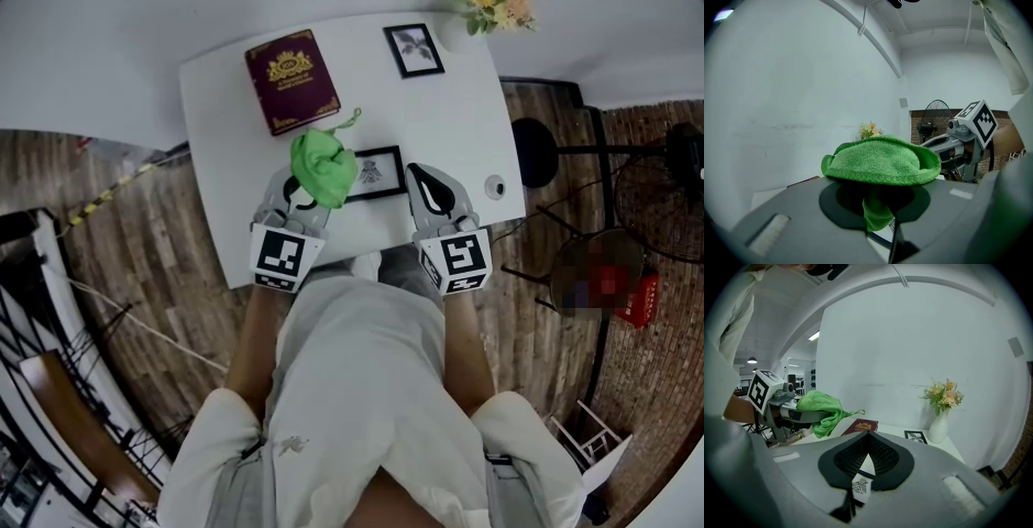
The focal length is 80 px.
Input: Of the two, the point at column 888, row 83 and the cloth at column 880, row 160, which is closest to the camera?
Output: cloth at column 880, row 160
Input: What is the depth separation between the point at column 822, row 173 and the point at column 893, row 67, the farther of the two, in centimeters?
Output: 80.2
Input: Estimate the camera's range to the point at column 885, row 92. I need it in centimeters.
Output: 104.7
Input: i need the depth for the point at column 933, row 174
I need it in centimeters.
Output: 5.0
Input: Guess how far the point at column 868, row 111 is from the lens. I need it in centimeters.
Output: 76.3
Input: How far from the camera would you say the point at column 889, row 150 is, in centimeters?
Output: 6.1
